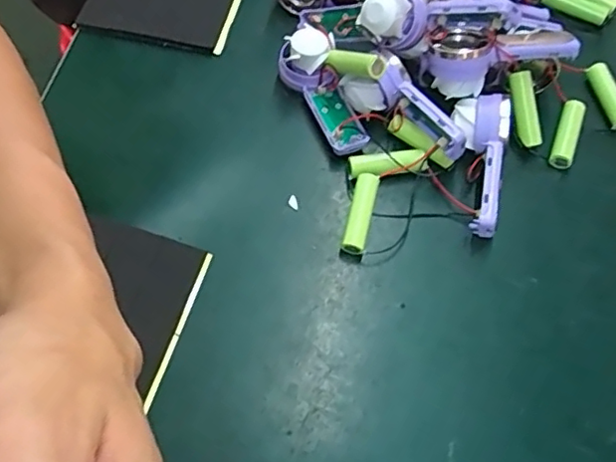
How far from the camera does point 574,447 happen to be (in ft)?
1.05

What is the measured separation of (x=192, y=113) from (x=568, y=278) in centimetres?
26.9

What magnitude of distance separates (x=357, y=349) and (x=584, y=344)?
135mm

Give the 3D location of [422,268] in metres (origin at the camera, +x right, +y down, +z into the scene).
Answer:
(0.070, 0.023, 0.368)

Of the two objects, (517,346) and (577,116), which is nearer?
(517,346)

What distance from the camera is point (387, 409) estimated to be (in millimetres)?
326

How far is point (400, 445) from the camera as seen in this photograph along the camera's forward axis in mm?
316

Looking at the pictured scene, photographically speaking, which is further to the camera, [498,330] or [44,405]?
[498,330]

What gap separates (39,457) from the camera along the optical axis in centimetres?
15.2

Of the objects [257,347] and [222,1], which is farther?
[222,1]

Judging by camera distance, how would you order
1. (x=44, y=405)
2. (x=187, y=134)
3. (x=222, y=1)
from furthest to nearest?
(x=222, y=1)
(x=187, y=134)
(x=44, y=405)

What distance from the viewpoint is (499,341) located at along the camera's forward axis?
352mm

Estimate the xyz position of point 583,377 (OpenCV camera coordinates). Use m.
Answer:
(0.157, 0.083, 0.344)

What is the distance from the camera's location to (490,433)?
12.77 inches

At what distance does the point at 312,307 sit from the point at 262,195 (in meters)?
0.08

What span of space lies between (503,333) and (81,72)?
0.32 m

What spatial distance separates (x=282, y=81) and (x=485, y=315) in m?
0.21

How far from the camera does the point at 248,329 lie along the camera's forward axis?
33.9 cm

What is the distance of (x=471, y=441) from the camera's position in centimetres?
32.2

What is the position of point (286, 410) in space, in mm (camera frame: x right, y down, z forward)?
(-11, 94, 321)

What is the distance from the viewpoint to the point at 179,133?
0.41 m

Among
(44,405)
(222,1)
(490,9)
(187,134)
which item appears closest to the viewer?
(44,405)

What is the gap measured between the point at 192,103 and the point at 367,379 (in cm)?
22.4
